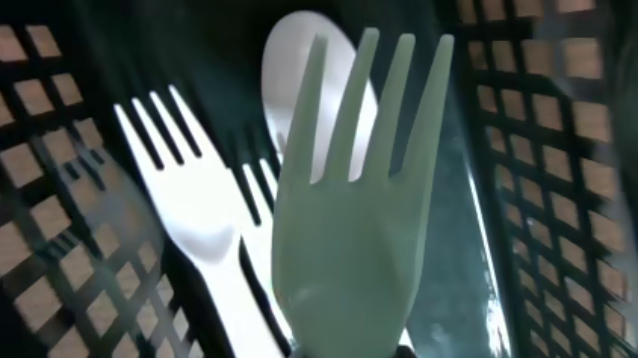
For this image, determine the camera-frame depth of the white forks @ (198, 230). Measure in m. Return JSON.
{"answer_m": 0.171}
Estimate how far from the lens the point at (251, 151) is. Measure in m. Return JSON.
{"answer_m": 0.165}
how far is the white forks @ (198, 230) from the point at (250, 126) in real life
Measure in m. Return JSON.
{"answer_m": 0.041}
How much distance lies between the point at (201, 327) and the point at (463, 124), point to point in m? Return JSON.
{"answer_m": 0.119}
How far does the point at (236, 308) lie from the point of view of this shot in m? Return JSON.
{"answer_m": 0.180}
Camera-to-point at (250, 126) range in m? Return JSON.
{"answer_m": 0.163}
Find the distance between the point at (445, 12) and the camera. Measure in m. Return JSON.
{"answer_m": 0.158}
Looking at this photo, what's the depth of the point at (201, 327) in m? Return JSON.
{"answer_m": 0.180}
